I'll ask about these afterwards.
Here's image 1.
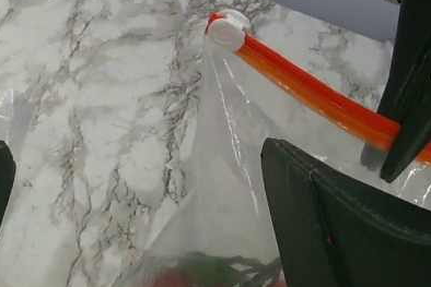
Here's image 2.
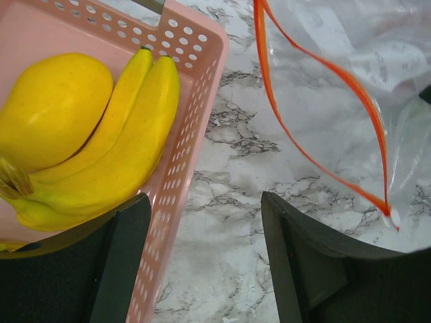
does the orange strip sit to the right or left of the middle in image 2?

right

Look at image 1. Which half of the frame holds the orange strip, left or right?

right

